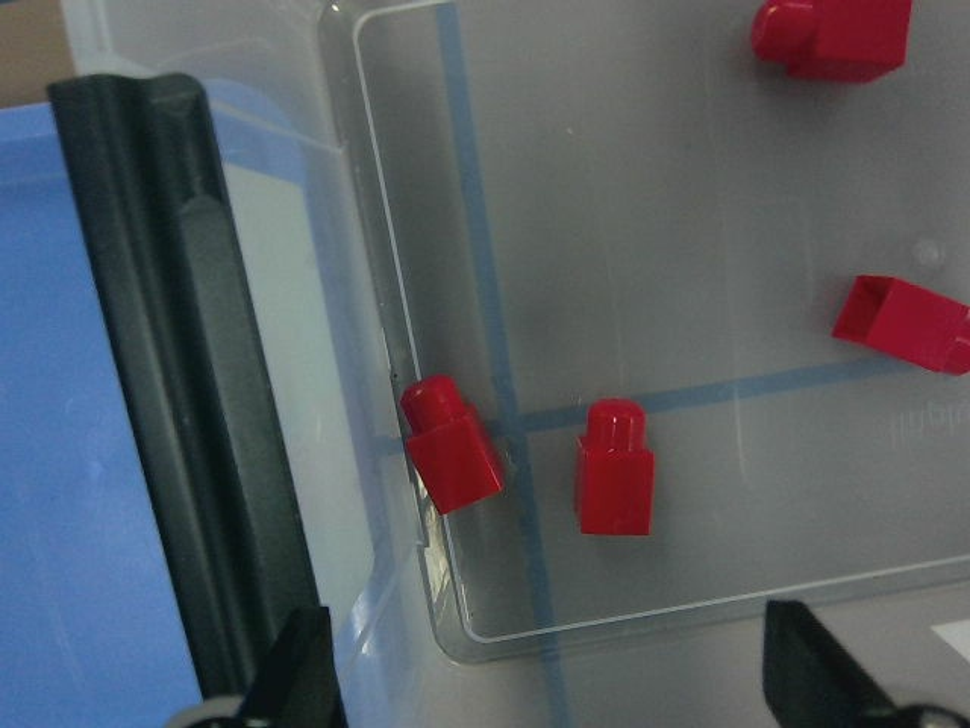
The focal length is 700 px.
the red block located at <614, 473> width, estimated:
33 millimetres
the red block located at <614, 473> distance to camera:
305 millimetres
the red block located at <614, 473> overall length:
61 millimetres
